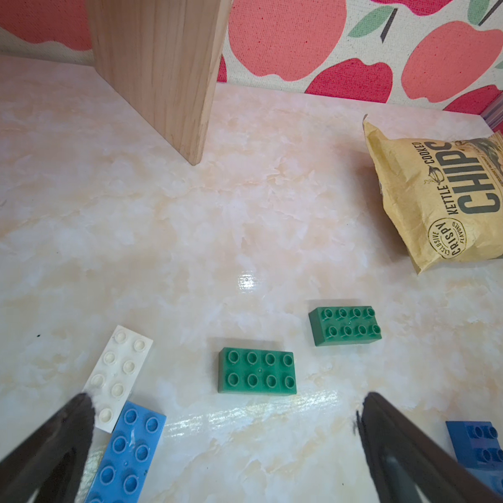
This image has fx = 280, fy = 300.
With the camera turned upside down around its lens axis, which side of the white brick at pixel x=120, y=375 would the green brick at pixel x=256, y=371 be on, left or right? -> Left
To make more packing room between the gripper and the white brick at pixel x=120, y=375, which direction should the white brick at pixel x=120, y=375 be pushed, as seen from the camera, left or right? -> Left
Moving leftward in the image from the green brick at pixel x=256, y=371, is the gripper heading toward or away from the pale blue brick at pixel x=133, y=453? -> Toward
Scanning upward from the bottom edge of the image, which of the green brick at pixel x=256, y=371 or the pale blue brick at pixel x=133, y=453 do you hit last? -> The green brick
